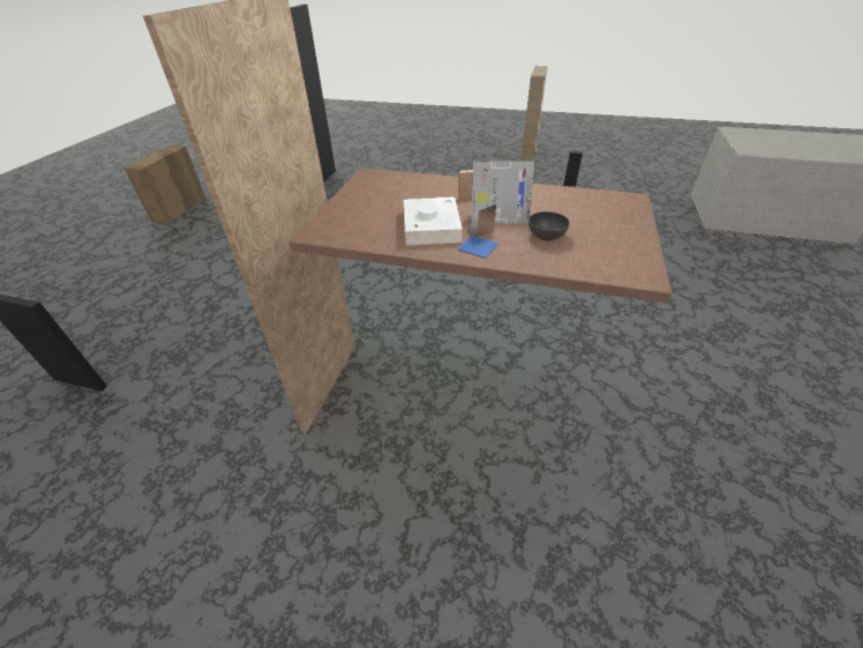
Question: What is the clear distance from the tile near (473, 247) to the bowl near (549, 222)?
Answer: 3.5 in.

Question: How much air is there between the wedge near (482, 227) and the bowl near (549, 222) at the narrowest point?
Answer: 3.4 in.

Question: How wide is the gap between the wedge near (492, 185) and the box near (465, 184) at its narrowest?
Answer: 3.6 in.

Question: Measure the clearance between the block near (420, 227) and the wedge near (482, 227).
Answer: 0.8 in.

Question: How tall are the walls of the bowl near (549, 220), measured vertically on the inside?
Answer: 1.5 in.

